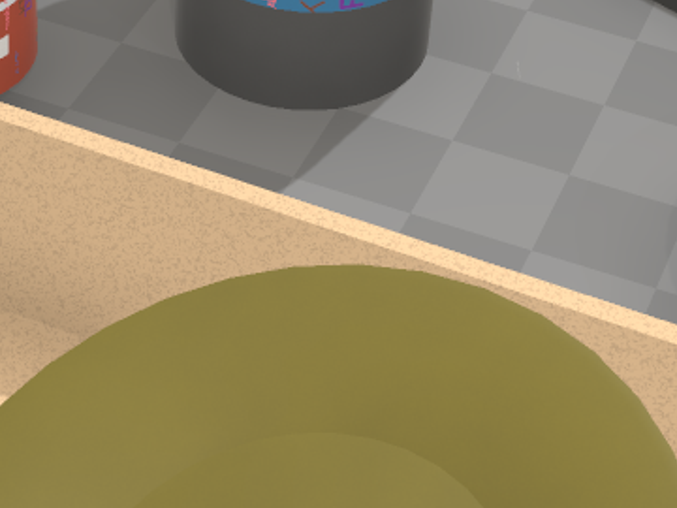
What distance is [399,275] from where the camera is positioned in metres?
0.510

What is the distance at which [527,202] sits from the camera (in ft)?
2.272

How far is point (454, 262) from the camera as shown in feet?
1.830

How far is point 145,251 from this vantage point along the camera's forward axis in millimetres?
598

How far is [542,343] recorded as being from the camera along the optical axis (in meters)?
0.490

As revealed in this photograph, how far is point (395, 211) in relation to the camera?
68.5 centimetres

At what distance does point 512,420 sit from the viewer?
48.4cm

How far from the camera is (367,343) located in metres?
0.505
